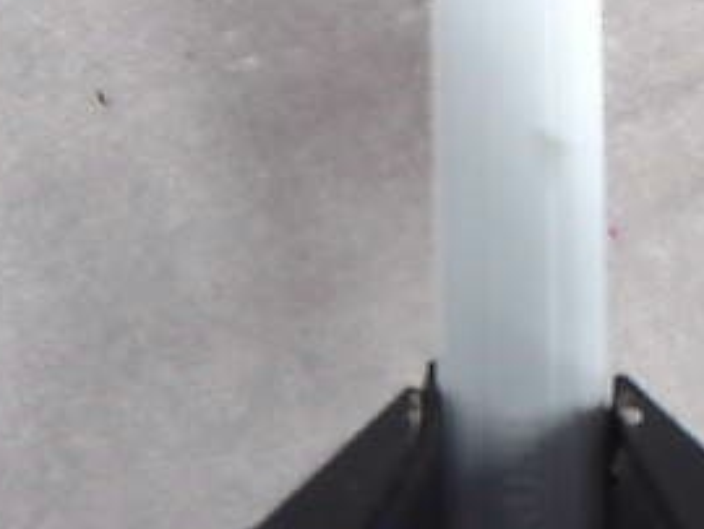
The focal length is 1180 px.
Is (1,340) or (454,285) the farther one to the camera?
(1,340)

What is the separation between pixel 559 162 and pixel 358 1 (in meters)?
0.264

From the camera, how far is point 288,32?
36.7 centimetres

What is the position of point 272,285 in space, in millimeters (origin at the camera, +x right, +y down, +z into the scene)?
(-22, 6, 349)

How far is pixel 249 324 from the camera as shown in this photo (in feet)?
1.138

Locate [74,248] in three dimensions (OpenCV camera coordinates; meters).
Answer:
(-0.079, -0.005, 0.357)

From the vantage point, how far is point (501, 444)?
0.117m

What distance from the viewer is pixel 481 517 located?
0.118 m

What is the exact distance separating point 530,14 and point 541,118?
1.0 centimetres

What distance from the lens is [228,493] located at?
1.104 feet

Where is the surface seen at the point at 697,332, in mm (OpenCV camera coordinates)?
(99, 20, 334)

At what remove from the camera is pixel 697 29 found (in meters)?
0.355

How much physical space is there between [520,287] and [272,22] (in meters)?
0.268

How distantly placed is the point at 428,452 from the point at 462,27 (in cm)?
4.2

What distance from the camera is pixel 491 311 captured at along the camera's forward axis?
116 mm

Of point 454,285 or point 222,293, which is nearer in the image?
point 454,285

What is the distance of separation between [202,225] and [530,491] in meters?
0.248

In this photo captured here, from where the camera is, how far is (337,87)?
36.1 cm

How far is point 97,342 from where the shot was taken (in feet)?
1.147

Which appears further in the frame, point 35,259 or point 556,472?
point 35,259
